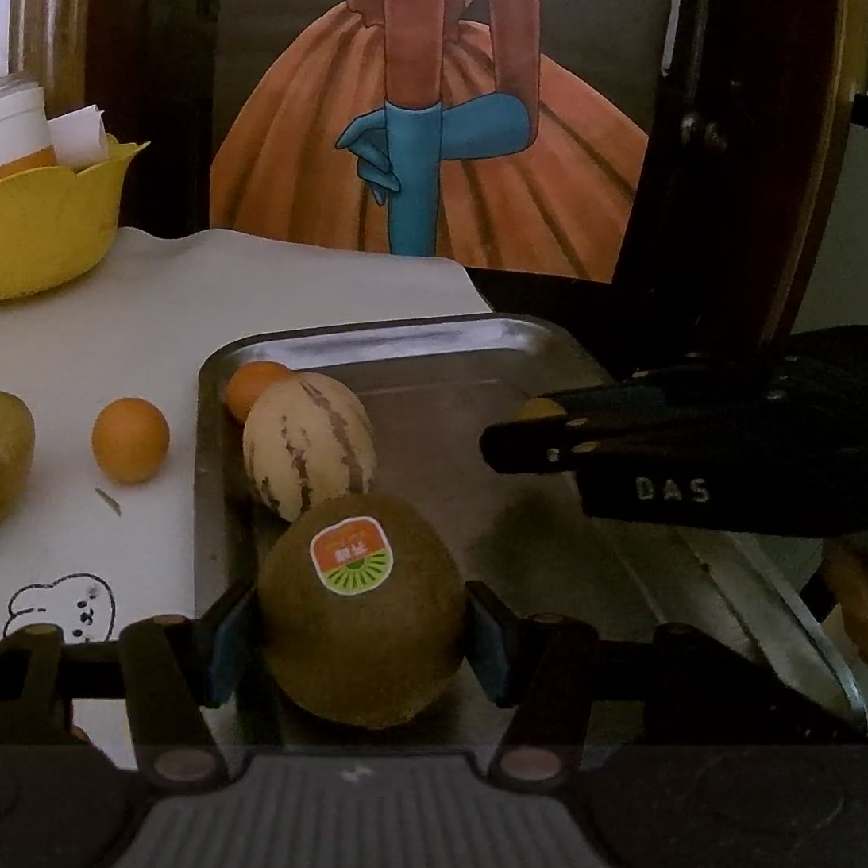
For the kiwi at x=363, y=615, the width is 2.0 inches.
From the viewpoint of this photo, the striped melon at x=306, y=435 is 7.7 inches away.
